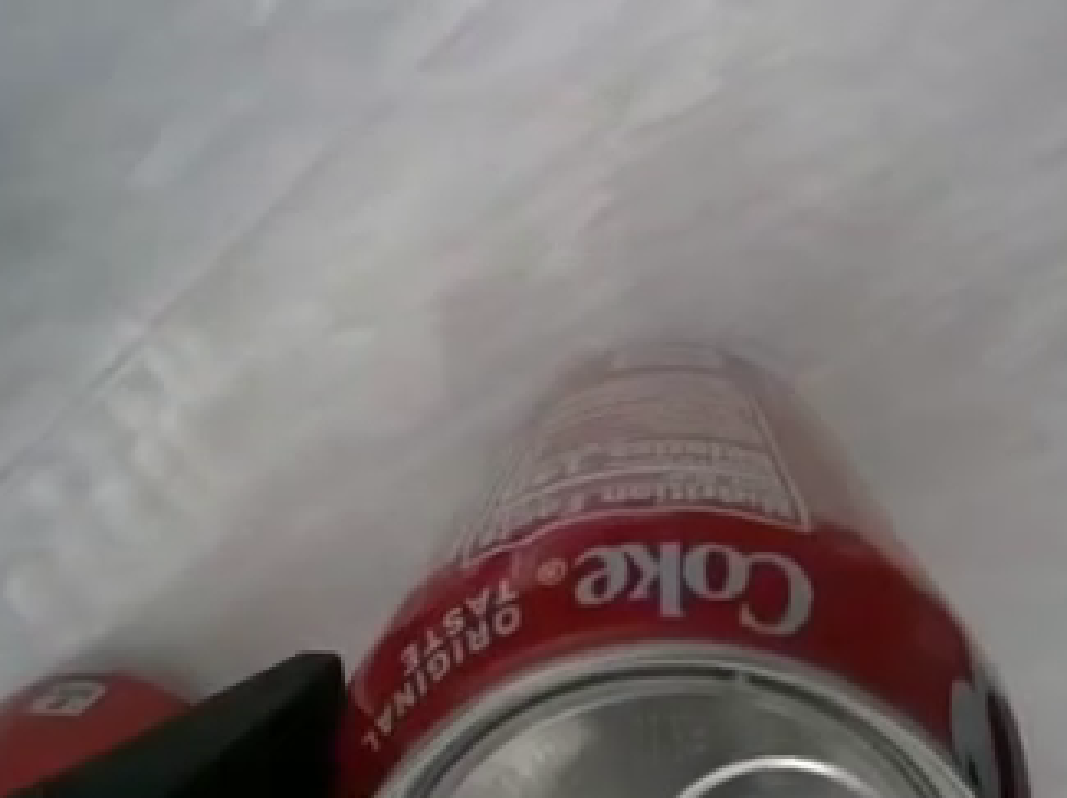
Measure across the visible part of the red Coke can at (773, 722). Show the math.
Actual size ≈ 5.9 cm
Endpoints: (343, 722), (1012, 722)
Size in pixels = 1012 - 343 = 669 px
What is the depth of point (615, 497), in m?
0.099
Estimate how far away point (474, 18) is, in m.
0.177
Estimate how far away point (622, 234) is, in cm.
18.6
